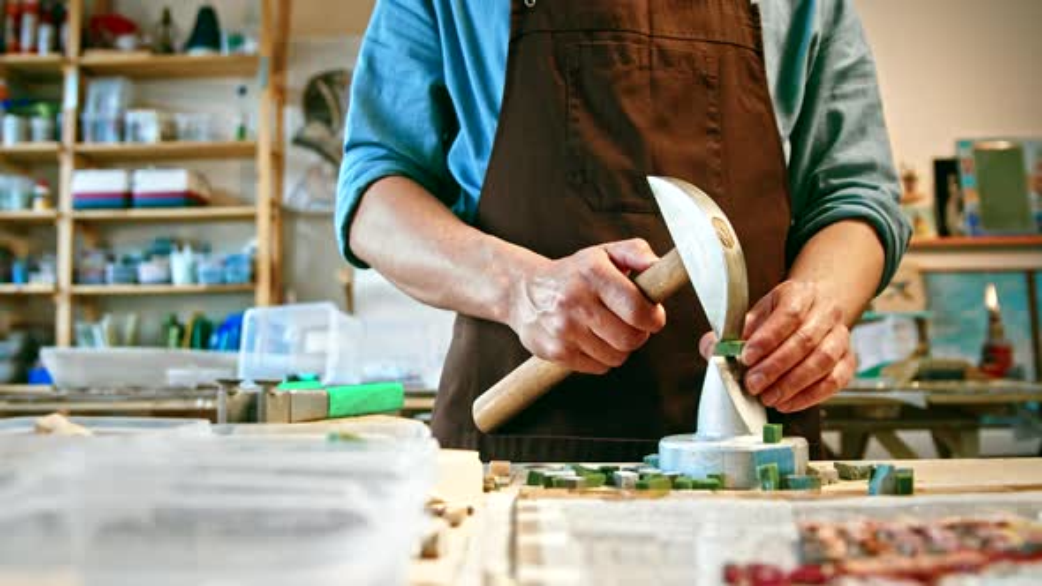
The hammer width in centimeters? 21.2cm
The hammer wooden handle width in centimeters? 3.3cm
Roughly how long would you say the clear plastic container at column 339, row 346 is in centimeters? 35.7cm
camera to the clear plastic container at column 339, row 346 distance pls
Report lengths in centimeters. 223.5cm
Distance between the hammer at column 657, row 283 and the clear plastic container at column 339, row 346 please
Report lengths in centimeters. 126.8cm
Compute the depth of the hammer in camera coordinates. Report lengths in centimeters. 104.2cm
